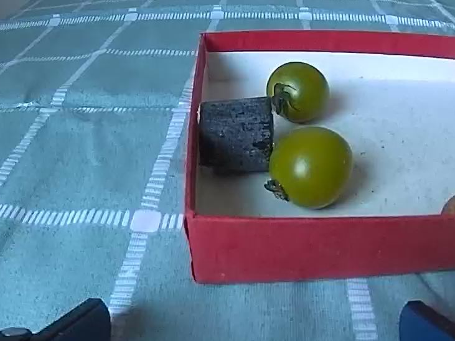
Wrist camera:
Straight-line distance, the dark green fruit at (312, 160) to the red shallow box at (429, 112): 13.6 cm.
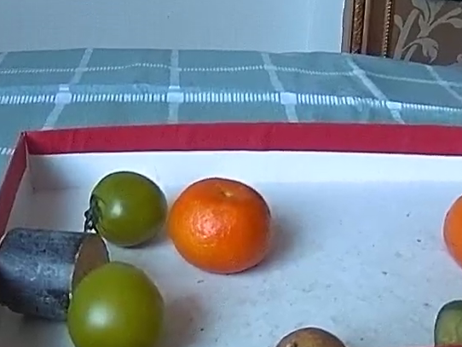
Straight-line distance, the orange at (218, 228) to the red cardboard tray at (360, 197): 12.0 cm.
